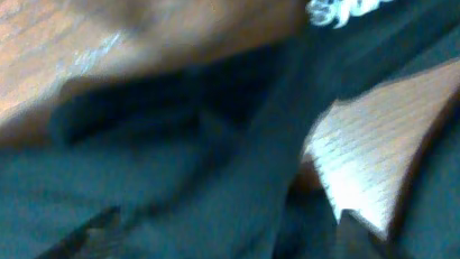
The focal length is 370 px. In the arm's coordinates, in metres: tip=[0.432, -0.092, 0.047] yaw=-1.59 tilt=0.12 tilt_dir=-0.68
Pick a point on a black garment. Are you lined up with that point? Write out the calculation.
Black garment: at (174, 151)
Spot straight below the gripper: (221, 156)
Offset right in the picture: about -0.017 m
Offset up in the picture: about 0.002 m
Picture right, in the arm's axes = (cos(yaw), sin(yaw)) = (cos(-1.59), sin(-1.59)) = (-0.019, -1.000)
Picture up, in the arm's axes = (-sin(yaw), cos(yaw)) = (1.000, -0.019)
Move = offset right * picture right + offset up * picture up = -0.017 * (-0.019, -1.000) + 0.002 * (1.000, -0.019) = (0.002, 0.017) m
Target = tip + move = (0.432, -0.092) + (0.002, 0.017) = (0.434, -0.075) m
Distance to move = sqrt(0.002^2 + 0.017^2) = 0.017 m
Lined up (within 0.02 m)? 0.017 < 0.02, so yes
